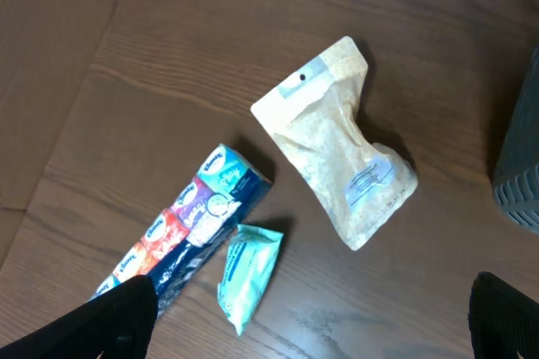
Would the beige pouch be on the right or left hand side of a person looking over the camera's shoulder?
right
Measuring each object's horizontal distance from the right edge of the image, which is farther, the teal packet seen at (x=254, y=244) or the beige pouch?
the teal packet
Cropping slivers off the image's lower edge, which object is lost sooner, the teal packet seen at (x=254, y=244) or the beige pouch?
the teal packet
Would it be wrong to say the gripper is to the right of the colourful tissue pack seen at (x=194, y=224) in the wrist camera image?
no
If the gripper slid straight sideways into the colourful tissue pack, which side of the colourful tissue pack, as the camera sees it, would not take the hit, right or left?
left
